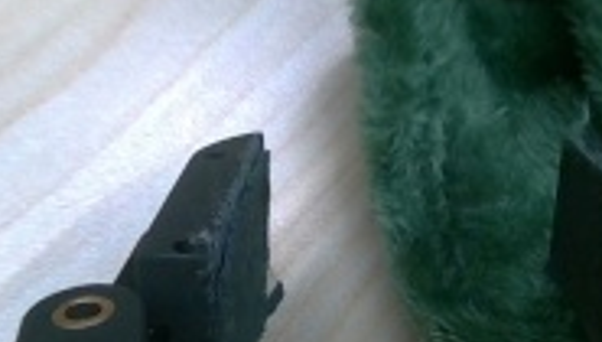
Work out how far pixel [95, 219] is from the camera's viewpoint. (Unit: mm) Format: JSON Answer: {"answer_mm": 124}
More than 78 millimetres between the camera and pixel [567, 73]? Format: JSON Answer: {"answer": true}
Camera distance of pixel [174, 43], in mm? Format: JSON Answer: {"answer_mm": 140}
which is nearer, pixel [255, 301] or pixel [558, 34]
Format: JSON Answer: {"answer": "pixel [255, 301]"}
